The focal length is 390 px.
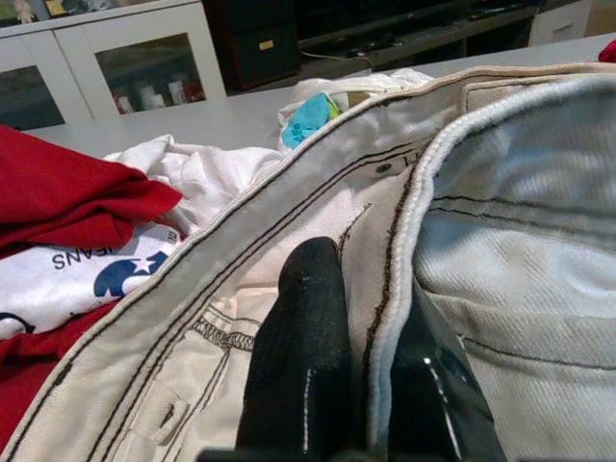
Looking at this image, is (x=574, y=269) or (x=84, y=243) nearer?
(x=574, y=269)

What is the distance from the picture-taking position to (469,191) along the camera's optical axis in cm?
8.5

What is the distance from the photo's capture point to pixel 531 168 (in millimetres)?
80

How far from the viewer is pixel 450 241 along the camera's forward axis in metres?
0.09

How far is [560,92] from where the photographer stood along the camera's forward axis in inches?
2.53

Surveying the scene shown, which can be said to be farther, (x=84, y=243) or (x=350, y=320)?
(x=84, y=243)

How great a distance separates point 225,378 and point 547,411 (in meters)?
0.09

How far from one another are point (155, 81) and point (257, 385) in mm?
1158

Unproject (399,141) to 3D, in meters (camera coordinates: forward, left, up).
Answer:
(0.142, -0.033, 0.036)

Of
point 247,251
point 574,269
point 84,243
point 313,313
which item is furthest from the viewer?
point 84,243

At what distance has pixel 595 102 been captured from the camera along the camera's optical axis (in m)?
0.07

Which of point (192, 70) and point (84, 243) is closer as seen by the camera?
point (84, 243)

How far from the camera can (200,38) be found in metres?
1.04

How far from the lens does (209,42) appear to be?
105.8 centimetres

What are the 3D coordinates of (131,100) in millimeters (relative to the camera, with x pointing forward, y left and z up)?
(1038, 478, 375)

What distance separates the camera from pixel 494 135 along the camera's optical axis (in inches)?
2.66

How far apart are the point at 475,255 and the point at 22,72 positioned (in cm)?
109.1

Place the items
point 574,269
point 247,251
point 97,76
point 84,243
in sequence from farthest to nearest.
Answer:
1. point 97,76
2. point 84,243
3. point 247,251
4. point 574,269

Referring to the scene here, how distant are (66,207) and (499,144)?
217mm

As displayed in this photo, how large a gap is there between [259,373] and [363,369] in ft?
0.05

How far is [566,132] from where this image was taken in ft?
0.24

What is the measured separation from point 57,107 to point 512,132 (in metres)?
1.09

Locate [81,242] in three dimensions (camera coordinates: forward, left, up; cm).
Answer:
(21.8, 12.8, -0.1)
